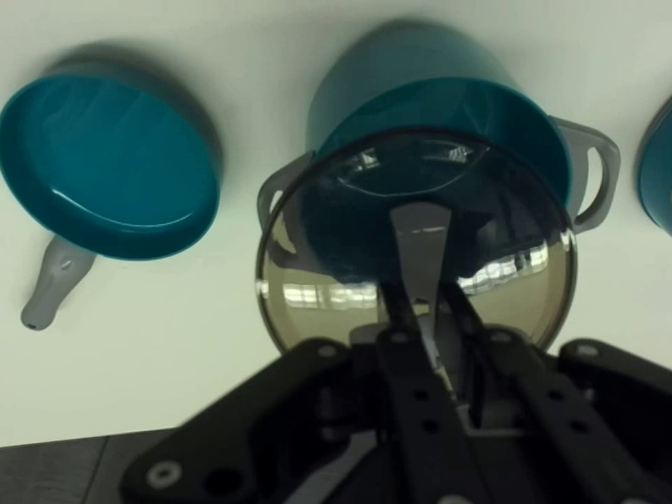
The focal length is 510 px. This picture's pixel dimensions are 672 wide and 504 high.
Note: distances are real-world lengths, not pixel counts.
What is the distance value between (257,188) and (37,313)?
175mm

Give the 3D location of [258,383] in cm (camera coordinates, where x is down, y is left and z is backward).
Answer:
(2.8, 1.6, -10.8)

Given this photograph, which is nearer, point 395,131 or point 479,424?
point 479,424

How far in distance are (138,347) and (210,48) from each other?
0.793 ft

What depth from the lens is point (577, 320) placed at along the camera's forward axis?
0.40m

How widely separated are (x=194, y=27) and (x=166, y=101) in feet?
0.13

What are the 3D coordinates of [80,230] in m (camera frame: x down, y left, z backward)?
(-0.013, 0.152, -0.303)

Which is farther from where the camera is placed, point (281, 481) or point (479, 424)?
point (479, 424)

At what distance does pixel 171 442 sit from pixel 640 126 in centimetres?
30.5

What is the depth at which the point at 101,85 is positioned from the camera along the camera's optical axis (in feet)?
0.85

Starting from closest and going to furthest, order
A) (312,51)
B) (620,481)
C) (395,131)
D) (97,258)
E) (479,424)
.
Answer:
(620,481), (479,424), (395,131), (312,51), (97,258)

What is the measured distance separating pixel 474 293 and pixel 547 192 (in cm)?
4.1

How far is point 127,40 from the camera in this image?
0.823ft

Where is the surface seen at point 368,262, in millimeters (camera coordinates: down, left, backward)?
(4, -11, -180)

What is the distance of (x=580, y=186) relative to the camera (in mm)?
216

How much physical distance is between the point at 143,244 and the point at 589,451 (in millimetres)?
281

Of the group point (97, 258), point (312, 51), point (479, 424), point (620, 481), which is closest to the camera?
point (620, 481)

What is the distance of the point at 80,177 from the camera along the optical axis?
29.5 cm

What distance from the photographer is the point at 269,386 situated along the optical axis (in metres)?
0.11

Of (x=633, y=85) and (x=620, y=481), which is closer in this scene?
(x=620, y=481)

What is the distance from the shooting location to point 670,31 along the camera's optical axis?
262 millimetres

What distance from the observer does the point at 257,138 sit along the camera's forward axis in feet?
0.94

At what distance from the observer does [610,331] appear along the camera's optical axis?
15.97 inches
